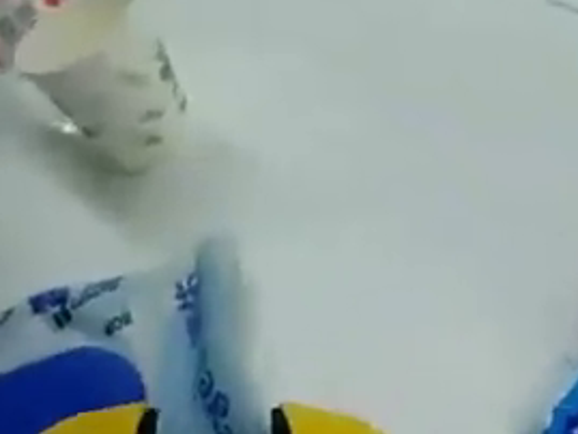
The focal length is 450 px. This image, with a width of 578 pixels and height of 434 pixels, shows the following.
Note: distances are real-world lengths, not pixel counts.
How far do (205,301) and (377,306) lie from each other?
0.06m

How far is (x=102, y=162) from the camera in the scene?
0.24 m

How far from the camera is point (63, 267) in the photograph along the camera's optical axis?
0.21m

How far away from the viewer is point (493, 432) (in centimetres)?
12.7

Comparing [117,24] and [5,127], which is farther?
[5,127]

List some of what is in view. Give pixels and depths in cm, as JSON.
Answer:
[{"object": "table", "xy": [460, 22], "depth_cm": 23.5}, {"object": "paper cup", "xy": [108, 78], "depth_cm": 17.0}, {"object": "pouch", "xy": [31, 413], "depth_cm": 15.4}]

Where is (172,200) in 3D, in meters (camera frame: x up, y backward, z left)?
(0.008, -0.213, 0.055)

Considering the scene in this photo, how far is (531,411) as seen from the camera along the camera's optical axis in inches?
4.98

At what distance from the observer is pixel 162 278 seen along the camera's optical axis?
18.0 cm

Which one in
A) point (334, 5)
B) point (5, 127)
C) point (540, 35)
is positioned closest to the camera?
point (540, 35)

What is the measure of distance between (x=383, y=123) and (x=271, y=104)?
61 millimetres

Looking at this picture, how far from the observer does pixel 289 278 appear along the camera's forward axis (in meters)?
0.18

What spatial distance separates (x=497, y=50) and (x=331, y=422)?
20.6 cm

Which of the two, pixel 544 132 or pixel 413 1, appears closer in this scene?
pixel 544 132

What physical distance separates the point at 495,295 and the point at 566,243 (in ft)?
0.12

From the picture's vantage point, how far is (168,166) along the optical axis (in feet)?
0.74

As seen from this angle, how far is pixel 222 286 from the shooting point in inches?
5.89

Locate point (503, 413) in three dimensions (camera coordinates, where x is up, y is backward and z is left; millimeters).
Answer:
(-64, -129, -74)
